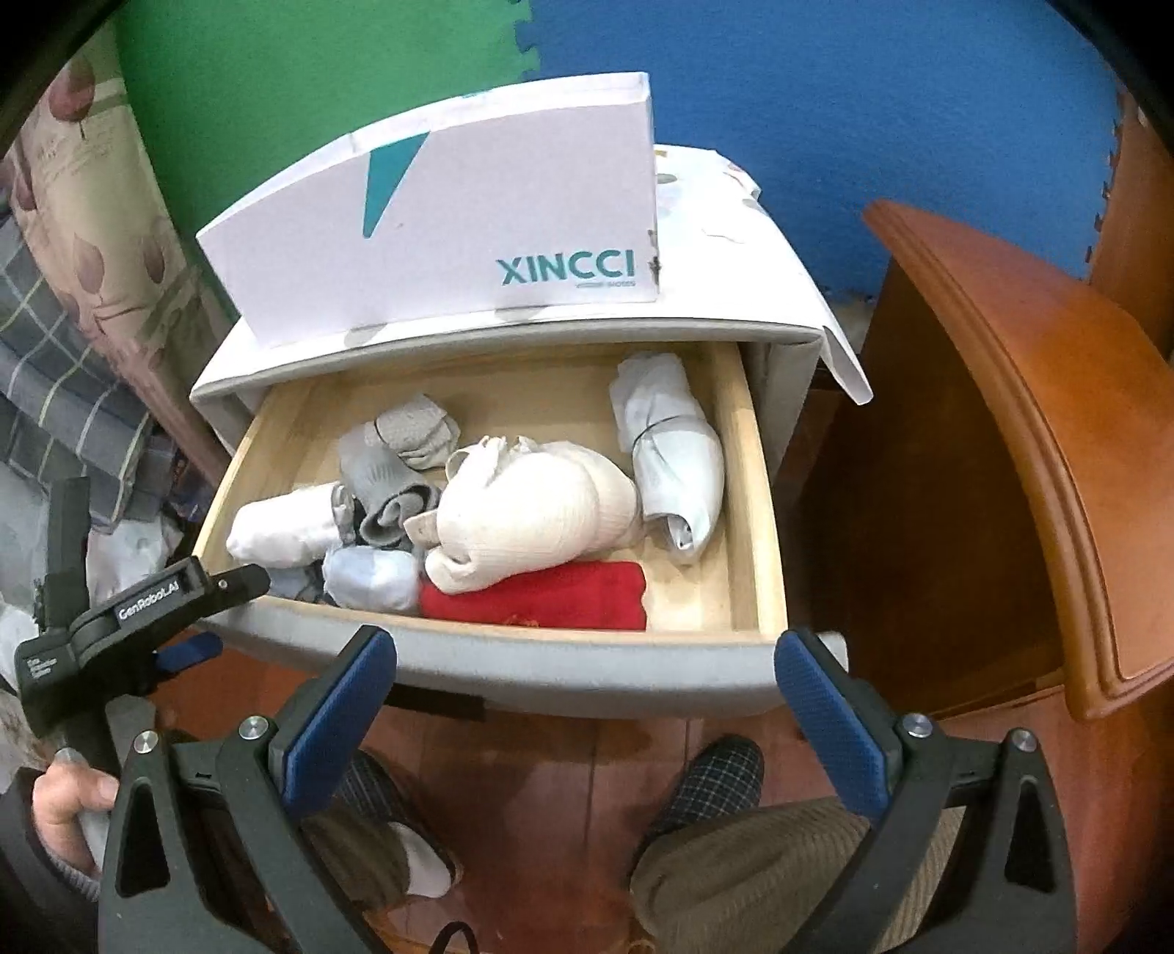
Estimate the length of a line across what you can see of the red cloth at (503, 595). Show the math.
Actual span ≈ 13.2 cm
Edges: (420, 595), (641, 595)
Apparent span = 641 − 420 = 221 px
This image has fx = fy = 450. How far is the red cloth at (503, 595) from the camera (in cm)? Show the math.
Depth = focal length × actual span ÷ apparent span = 450 × 13.2 ÷ 221 = 26.9 cm
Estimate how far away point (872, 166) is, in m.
0.384
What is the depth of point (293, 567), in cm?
26.7
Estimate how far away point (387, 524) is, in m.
0.271
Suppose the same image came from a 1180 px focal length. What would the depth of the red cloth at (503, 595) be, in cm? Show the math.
Depth = focal length × actual span ÷ apparent span = 1180 × 13.2 ÷ 221 = 70.5 cm
